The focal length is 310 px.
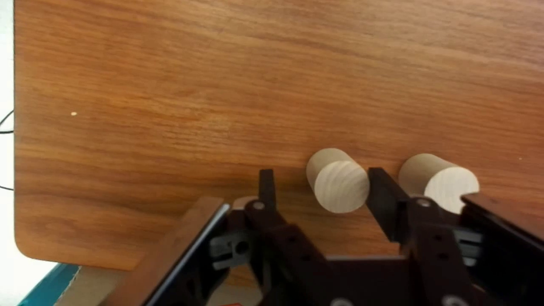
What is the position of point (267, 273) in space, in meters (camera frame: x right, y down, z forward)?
(-0.001, 0.039, 0.103)

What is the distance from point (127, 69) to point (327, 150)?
0.122 metres

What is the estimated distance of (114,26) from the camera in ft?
0.562

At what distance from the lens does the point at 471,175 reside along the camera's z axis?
15.6cm

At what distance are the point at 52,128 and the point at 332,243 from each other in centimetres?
18.3

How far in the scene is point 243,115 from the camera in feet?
0.597

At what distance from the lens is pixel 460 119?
0.603 ft

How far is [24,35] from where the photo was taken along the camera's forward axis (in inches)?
6.75

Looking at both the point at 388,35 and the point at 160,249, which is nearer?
the point at 160,249

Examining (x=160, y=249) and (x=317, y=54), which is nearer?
(x=160, y=249)

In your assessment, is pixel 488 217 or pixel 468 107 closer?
pixel 488 217

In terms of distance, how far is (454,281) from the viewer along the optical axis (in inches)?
2.95

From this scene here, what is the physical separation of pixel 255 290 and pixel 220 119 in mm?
117

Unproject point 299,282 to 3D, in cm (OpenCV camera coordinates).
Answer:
(0.7, 3.1, 7.5)

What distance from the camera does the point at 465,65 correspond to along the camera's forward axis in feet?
0.583

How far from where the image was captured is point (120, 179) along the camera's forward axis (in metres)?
0.190

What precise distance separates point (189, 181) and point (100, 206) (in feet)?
0.192
